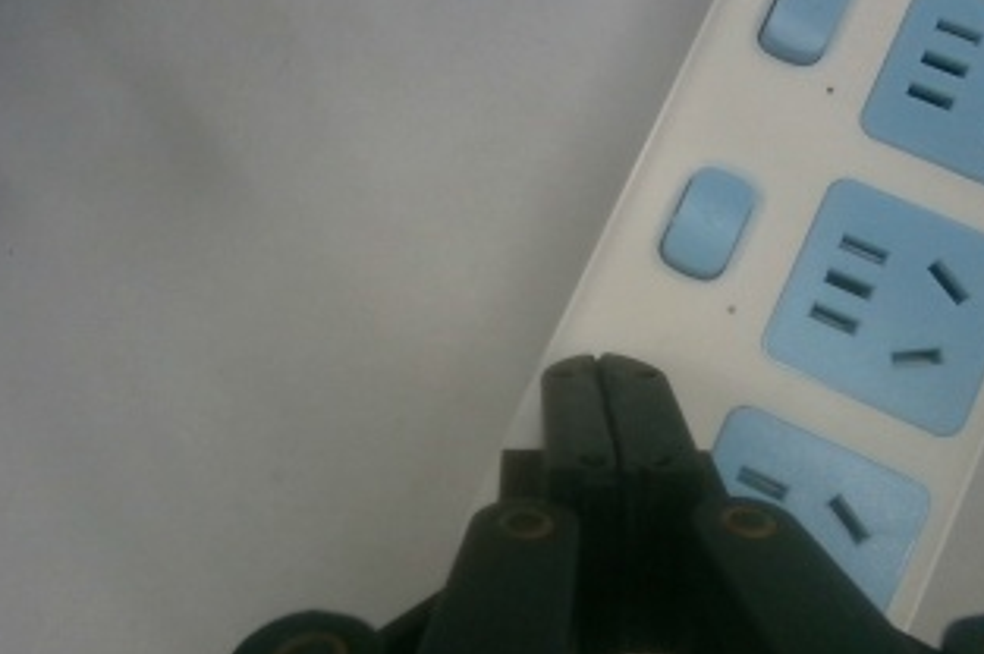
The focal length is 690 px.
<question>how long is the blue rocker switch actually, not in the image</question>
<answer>1.8 centimetres</answer>
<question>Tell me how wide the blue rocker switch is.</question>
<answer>1.1 centimetres</answer>
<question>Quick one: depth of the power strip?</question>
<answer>11.4 centimetres</answer>
